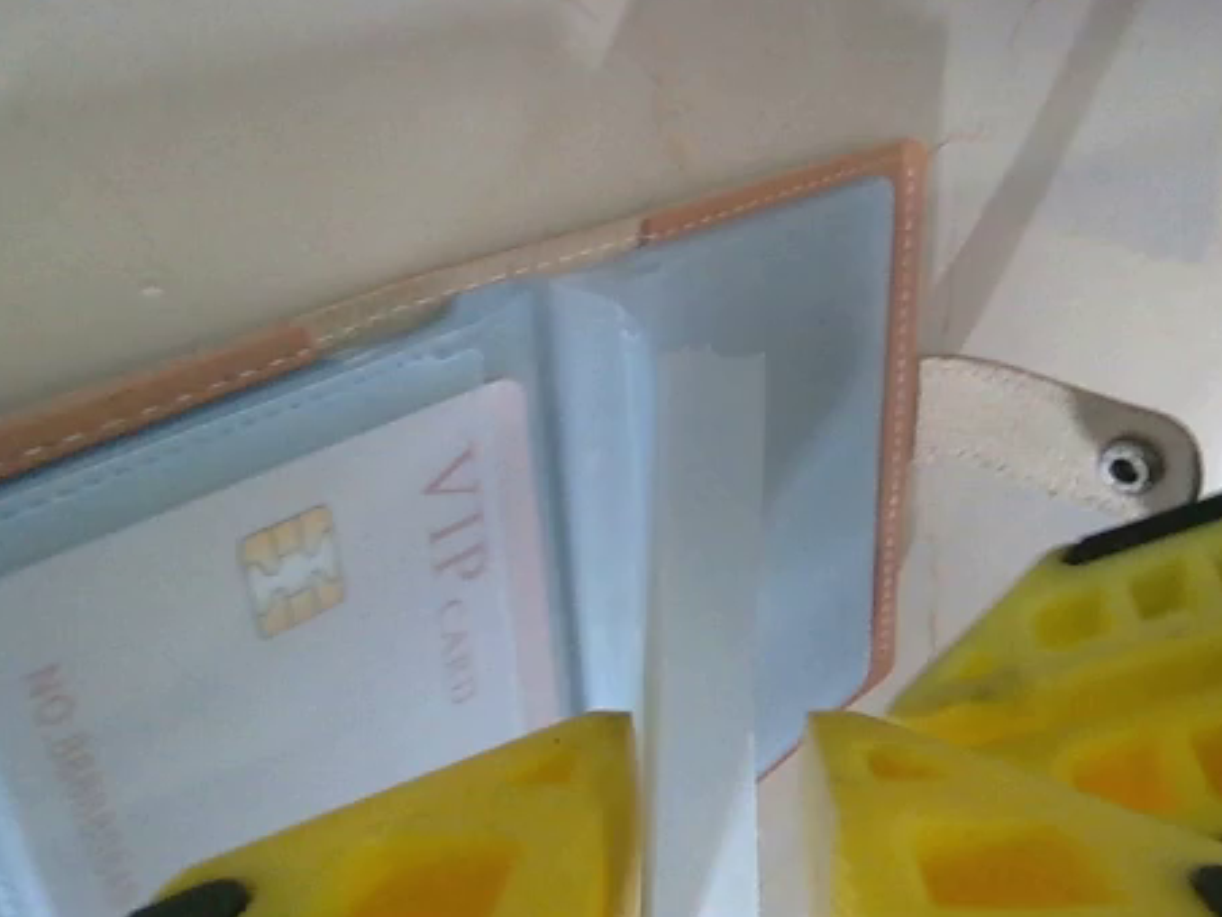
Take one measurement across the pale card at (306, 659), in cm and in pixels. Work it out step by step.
True size: about 5.5 cm
Edge pixels: (2, 783), (541, 565)
Size in pixels = sqrt((541 - 2)^2 + (783 - 565)^2) = 581 px
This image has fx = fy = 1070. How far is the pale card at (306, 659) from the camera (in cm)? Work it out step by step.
Distance from the camera = focal length * true size / size in pixels = 1070 * 5.5 / 581 = 10.1 cm
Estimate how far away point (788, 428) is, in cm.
15.8
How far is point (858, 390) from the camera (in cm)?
17.1
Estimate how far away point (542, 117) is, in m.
0.116
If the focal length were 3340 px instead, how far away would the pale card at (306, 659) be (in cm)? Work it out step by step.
Distance from the camera = focal length * true size / size in pixels = 3340 * 5.5 / 581 = 31.6 cm
